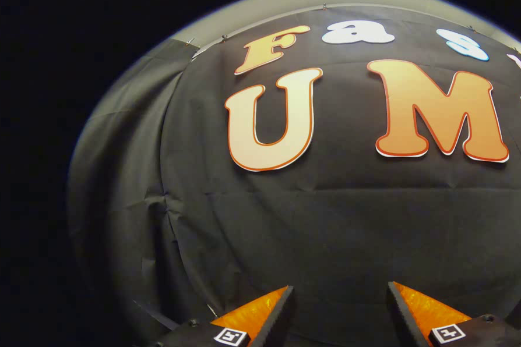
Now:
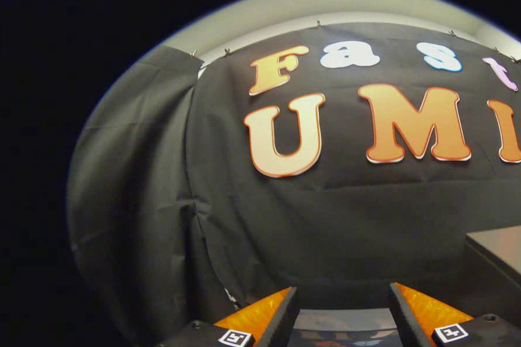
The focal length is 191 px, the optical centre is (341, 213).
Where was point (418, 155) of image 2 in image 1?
[446, 150]
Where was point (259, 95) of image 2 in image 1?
[245, 74]
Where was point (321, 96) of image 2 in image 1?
[318, 71]
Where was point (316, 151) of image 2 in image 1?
[306, 139]
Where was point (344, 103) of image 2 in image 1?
[347, 80]
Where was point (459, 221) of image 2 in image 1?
[486, 238]
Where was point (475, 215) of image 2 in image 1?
[505, 231]
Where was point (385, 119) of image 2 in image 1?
[403, 100]
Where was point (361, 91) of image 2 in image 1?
[371, 65]
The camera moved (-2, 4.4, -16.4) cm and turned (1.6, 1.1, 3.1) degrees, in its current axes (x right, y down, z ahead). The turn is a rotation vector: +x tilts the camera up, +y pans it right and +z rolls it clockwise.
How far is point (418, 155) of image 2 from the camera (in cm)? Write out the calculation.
Match in image 1: (446, 150)
Lens distortion: too large to triangulate
Estimated depth ~ 55.1 cm
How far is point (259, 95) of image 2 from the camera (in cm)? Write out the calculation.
Match in image 1: (245, 74)
Lens distortion: too large to triangulate
Estimated depth ~ 57.6 cm
